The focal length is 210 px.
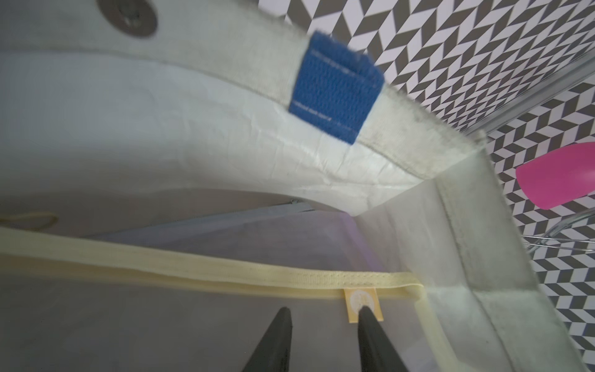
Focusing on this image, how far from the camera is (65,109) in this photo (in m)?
0.08

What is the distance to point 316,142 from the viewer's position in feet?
0.39

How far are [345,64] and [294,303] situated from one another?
0.469 ft

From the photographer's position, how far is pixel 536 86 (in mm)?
437

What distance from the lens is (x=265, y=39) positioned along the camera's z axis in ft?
0.26

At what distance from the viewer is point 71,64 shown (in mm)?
71

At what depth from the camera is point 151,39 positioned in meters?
0.07

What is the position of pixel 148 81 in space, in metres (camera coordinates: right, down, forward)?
(-0.063, -0.041, 0.082)

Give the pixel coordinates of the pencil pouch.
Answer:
[161, 321]

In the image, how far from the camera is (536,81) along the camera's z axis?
16.58 inches

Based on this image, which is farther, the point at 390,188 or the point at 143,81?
the point at 390,188

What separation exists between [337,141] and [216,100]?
0.210 ft

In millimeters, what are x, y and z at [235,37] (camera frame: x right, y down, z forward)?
(-27, -54, 78)

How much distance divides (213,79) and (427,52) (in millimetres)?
298

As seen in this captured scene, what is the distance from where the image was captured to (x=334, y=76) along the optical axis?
8.8cm

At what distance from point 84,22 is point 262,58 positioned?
55 mm

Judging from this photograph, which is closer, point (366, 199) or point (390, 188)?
point (390, 188)

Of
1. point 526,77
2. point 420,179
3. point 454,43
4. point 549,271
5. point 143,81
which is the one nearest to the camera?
point 143,81
